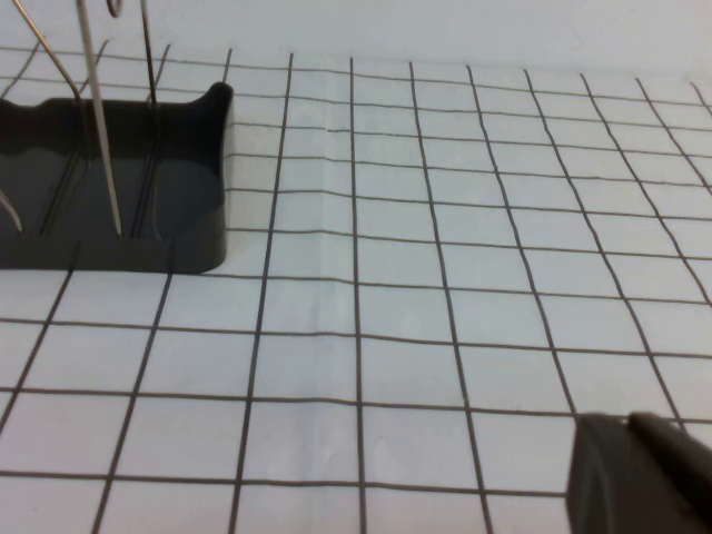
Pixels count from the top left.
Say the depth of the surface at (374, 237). Approximately 0.388 metres.
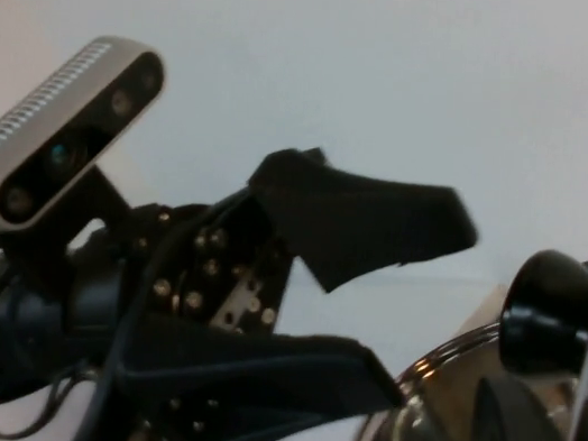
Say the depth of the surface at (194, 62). Approximately 0.868 metres.
